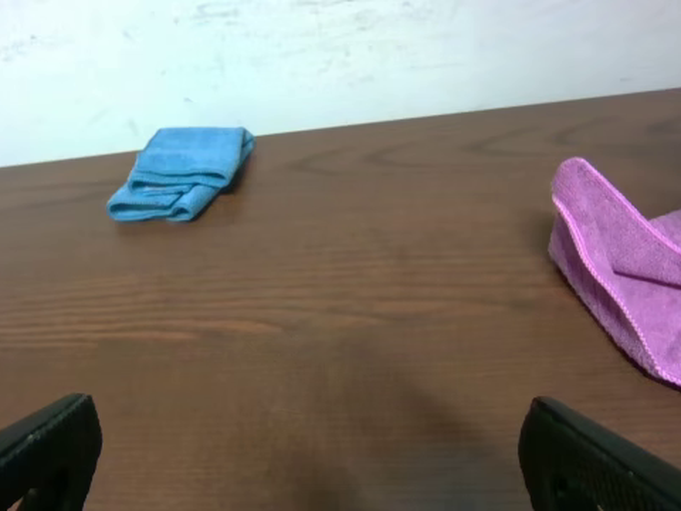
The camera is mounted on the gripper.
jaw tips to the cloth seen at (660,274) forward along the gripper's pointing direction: 0.20 m
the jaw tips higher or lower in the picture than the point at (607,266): lower
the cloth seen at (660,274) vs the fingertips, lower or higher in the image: higher
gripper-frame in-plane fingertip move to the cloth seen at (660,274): right 0.24 m, then down 0.08 m
